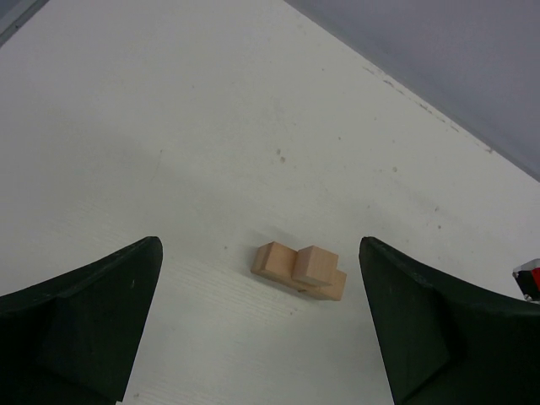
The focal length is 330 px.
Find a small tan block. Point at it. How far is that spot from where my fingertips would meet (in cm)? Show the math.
Where the fingertips would meet: at (257, 259), depth ≈ 14.8 cm
Small tan block: at (315, 265), depth ≈ 30.7 cm
Forward = object depth - fingertip depth = 30.7 - 14.8 = 15.9 cm
Right of the fingertips ≈ 4.6 cm
Down from the fingertips ≈ 3.2 cm
Straight-line distance = √(forward² + right² + down²) = √(15.9² + 4.6² + 3.2²) = 16.9 cm
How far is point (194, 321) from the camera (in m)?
0.31
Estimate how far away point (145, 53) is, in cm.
37.7
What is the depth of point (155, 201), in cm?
33.2
